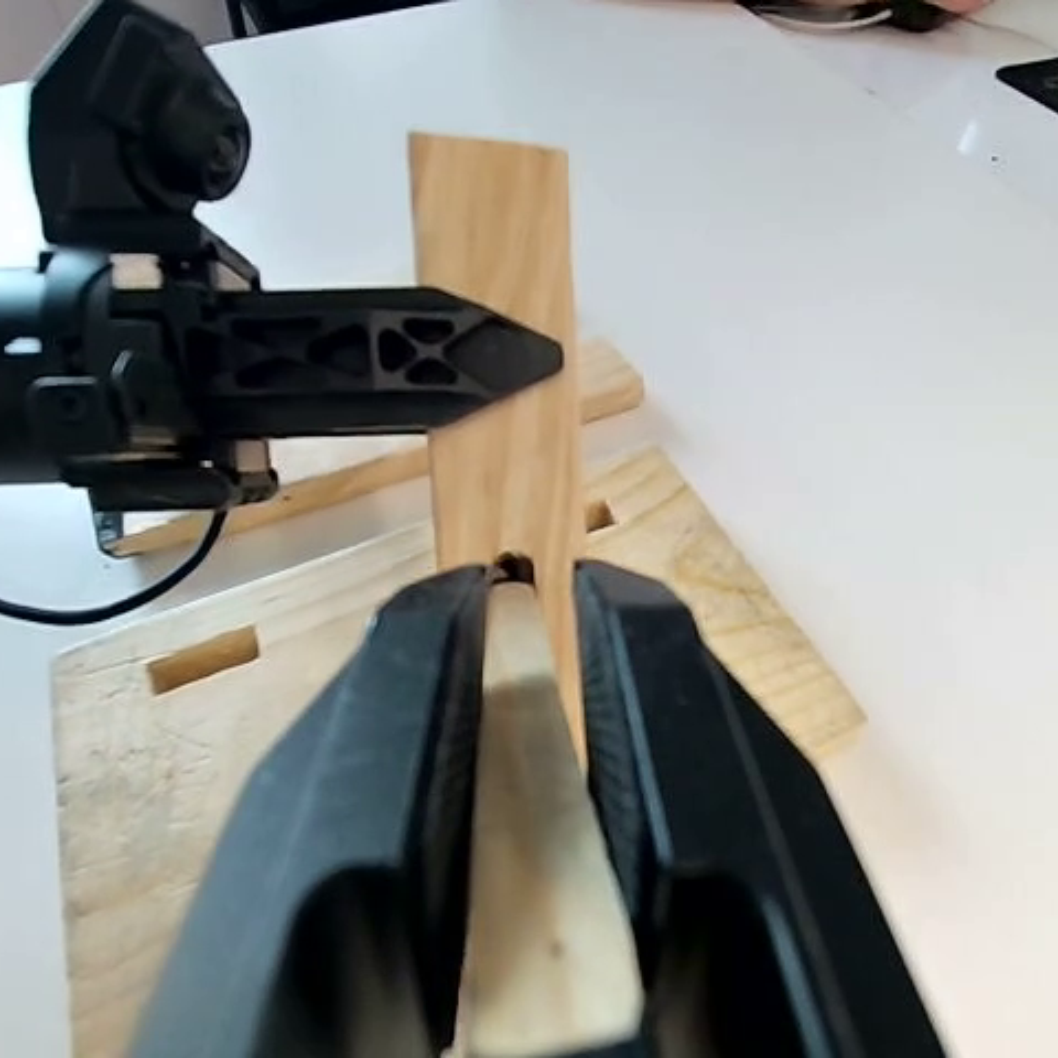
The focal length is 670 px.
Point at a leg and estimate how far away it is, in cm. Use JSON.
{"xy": [499, 289], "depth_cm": 14.9}
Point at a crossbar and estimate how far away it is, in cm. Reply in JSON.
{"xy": [532, 884], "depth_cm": 7.0}
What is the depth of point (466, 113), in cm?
48.4
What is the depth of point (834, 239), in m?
0.392
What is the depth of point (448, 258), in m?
0.147
